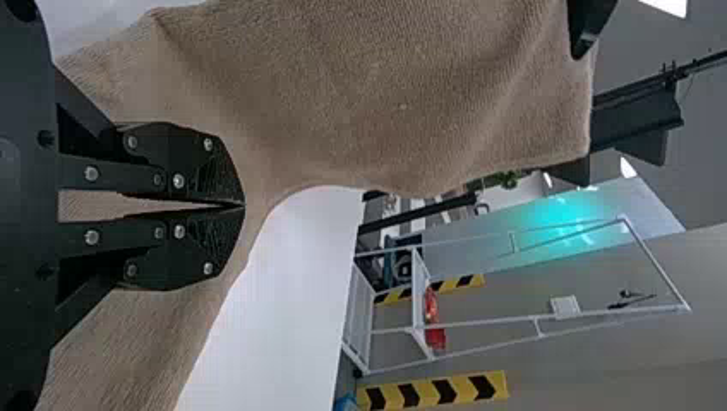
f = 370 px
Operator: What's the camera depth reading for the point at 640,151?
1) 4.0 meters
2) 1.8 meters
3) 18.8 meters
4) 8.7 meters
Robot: 2
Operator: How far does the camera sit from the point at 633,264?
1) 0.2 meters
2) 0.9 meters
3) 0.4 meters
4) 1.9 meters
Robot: 4
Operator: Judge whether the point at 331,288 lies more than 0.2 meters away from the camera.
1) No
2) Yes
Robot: 2
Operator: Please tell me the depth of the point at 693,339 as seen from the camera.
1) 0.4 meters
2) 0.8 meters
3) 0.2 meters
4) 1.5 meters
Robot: 4
